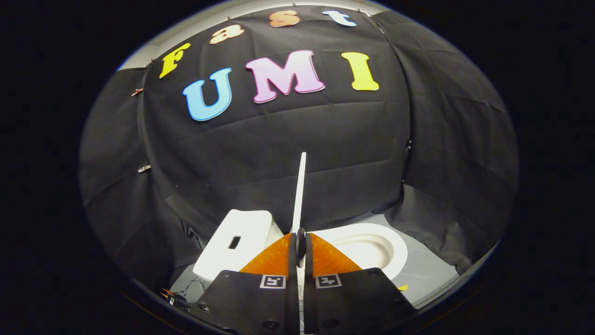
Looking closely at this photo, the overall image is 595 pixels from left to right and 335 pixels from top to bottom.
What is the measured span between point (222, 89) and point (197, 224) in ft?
3.708

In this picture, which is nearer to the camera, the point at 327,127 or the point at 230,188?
the point at 327,127

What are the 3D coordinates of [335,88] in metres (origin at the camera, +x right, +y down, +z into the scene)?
(0.176, -0.483, 0.649)

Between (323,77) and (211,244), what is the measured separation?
948 millimetres

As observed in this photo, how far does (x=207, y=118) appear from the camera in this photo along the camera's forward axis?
670mm

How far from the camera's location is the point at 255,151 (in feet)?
2.555

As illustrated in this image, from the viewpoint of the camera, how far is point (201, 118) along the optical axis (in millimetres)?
666

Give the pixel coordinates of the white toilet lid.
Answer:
(300,195)

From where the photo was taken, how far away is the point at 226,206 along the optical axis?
92.4 cm

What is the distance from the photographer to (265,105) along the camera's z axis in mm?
677

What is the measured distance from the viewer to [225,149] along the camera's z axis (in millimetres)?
755

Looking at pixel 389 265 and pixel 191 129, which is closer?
pixel 389 265

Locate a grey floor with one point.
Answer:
(427, 274)

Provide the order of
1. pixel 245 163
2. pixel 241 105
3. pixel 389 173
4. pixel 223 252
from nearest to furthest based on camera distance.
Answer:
pixel 223 252
pixel 241 105
pixel 245 163
pixel 389 173

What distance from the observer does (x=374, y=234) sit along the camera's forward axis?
51.7cm

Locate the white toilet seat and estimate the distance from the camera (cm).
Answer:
(395, 249), 40.5 cm

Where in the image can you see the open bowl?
(367,249)

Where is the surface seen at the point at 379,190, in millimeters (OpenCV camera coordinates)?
(550, 170, 955)

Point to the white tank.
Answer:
[237, 246]

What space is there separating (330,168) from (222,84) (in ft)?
2.752

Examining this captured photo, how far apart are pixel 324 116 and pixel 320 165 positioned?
1.026ft

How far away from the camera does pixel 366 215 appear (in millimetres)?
1323
